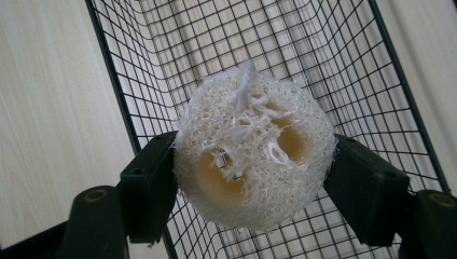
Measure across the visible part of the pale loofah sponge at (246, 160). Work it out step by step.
Real size ≈ 5.6 cm
Edges: (217, 222), (284, 81)
Size in pixels = sqrt((284 - 217)^2 + (222 - 81)^2) = 156 px
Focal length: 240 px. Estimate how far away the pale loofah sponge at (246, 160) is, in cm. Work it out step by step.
Depth = focal length * real size / size in pixels = 240 * 5.6 / 156 = 8.6 cm
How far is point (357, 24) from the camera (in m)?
0.192
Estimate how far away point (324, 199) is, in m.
0.195
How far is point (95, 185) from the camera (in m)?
0.220
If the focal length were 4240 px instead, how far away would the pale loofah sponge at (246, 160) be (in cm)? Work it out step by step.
Depth = focal length * real size / size in pixels = 4240 * 5.6 / 156 = 152.2 cm
